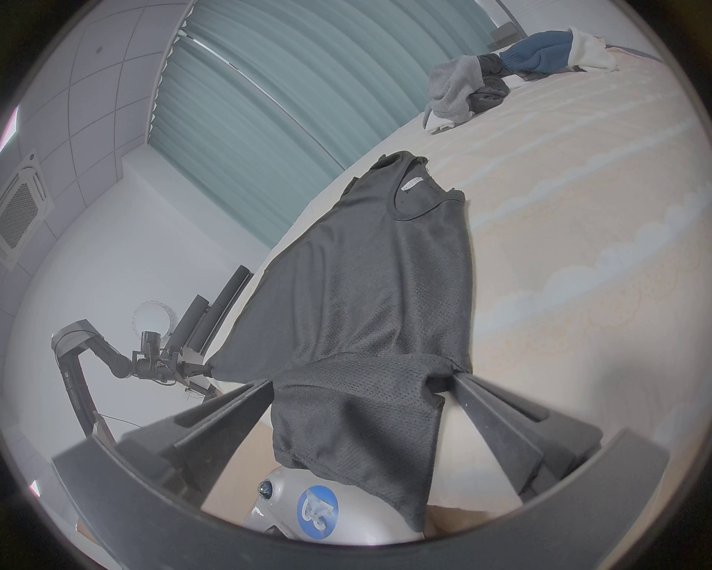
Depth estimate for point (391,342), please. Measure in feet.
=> 0.4 feet
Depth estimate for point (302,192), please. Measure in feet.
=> 6.0 feet
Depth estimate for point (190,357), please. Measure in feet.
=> 5.4 feet
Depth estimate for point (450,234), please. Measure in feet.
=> 0.4 feet
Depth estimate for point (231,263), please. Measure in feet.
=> 7.2 feet
